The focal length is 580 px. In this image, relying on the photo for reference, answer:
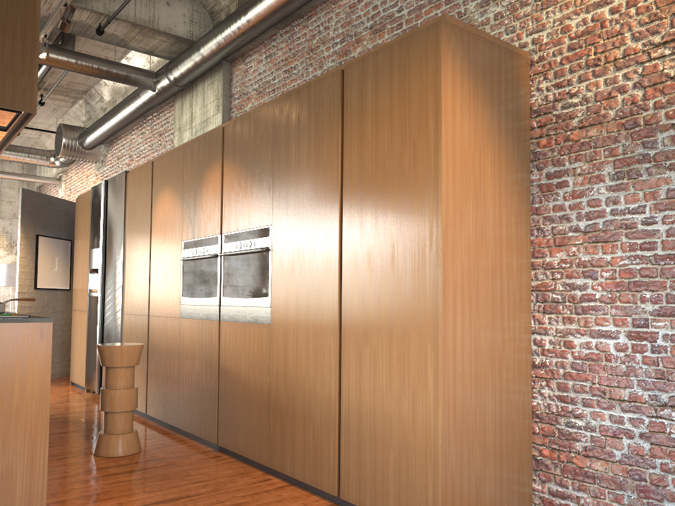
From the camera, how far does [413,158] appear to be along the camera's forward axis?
136 inches

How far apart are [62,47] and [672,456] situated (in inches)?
310

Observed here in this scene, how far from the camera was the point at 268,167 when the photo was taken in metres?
4.76

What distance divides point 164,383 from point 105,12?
4.29 metres

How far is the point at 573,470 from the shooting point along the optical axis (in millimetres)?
3550

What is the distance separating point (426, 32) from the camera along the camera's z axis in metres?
3.42

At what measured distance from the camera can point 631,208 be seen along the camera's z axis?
335cm

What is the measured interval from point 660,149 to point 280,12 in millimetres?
3892

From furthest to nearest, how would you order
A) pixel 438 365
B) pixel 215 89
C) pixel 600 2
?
1. pixel 215 89
2. pixel 600 2
3. pixel 438 365

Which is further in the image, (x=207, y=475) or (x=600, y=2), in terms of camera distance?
(x=207, y=475)

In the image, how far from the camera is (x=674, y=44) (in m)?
3.20

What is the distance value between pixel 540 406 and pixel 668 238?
1291 millimetres

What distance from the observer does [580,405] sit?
355 cm

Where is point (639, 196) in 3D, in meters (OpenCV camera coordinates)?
(1.72, -0.43, 3.32)

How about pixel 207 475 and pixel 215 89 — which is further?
pixel 215 89

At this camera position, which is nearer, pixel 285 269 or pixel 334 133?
pixel 334 133

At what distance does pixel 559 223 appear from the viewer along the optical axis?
12.2ft

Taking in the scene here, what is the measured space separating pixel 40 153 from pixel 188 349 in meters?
8.62

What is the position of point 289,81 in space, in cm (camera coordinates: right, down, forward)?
(-51, -203, 623)

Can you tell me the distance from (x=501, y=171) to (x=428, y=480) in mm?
1898

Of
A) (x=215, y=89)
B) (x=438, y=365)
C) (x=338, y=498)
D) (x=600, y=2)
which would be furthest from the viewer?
(x=215, y=89)

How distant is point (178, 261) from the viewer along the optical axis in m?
6.12

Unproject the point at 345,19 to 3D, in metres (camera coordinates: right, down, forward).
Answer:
(0.08, -2.38, 5.51)
